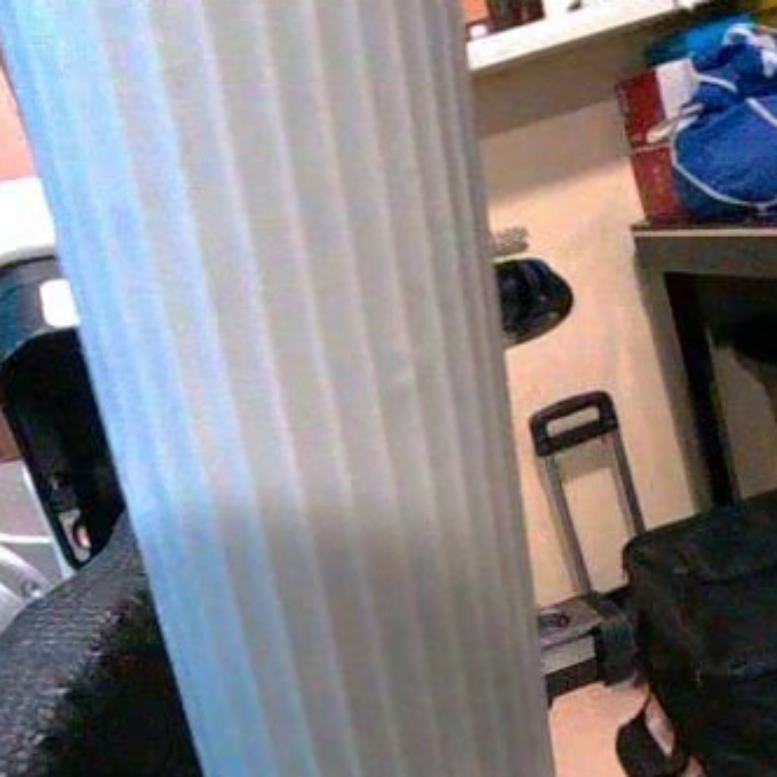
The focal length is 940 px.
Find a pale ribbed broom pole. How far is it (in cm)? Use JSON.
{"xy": [246, 97], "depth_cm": 5.5}
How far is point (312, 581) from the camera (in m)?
0.06
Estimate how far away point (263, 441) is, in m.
0.06
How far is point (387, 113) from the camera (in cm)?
6.2
